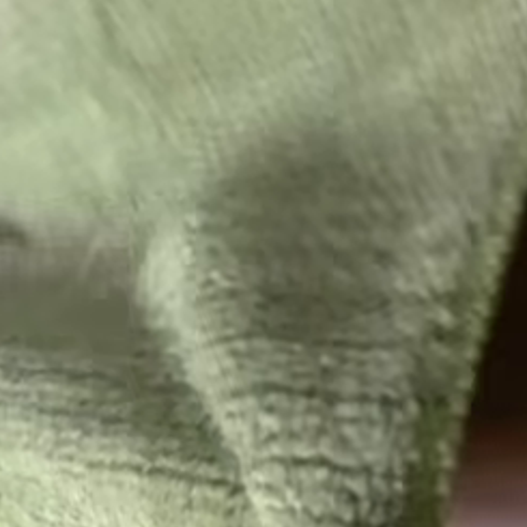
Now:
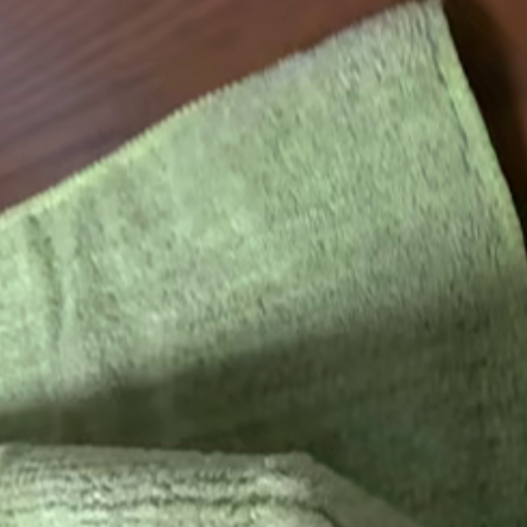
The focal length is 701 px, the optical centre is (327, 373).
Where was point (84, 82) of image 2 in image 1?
out of view
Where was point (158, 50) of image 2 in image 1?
out of view
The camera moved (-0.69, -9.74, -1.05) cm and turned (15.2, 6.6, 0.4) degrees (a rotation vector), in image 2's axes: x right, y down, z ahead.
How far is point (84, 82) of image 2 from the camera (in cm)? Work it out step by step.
In image 1: out of view, so can't triangulate
Depth ≈ 21.2 cm
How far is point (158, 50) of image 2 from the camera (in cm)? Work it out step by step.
In image 1: out of view, so can't triangulate
Depth ≈ 19.4 cm
